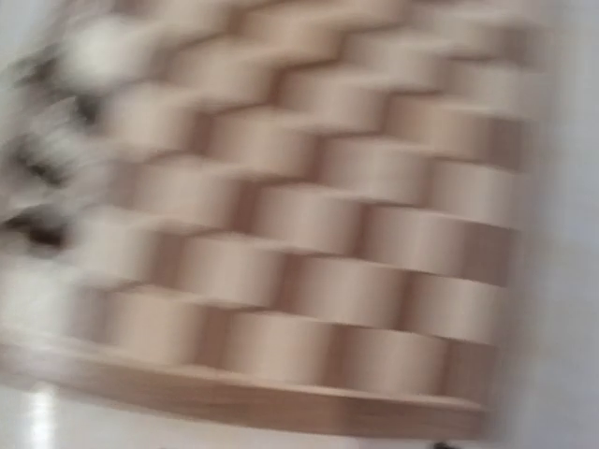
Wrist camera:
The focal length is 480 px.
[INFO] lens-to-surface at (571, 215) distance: 27 cm
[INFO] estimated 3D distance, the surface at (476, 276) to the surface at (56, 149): 22 cm
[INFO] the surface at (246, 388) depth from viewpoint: 21 cm
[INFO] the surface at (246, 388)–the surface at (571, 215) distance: 22 cm
